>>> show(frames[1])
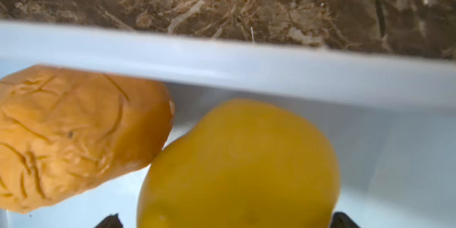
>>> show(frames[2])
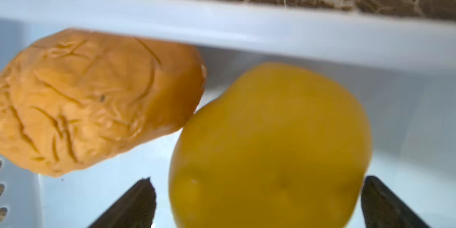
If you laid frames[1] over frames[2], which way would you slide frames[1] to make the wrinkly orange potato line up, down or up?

up

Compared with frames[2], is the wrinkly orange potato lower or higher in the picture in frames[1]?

lower

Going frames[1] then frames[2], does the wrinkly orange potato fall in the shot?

no

